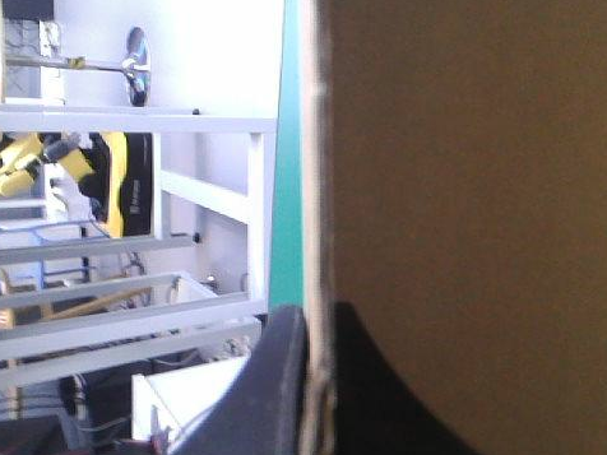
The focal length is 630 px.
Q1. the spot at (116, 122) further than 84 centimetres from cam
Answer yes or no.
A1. yes

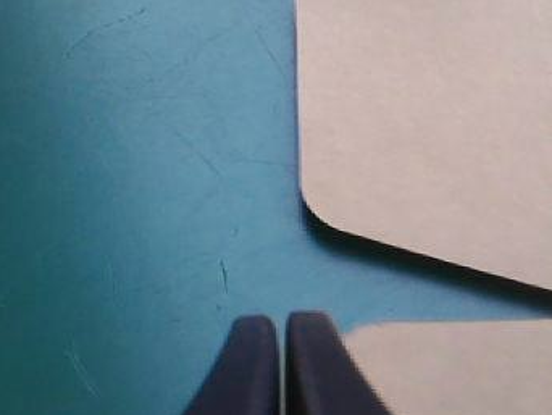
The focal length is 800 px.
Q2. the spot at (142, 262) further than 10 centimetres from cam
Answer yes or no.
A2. yes

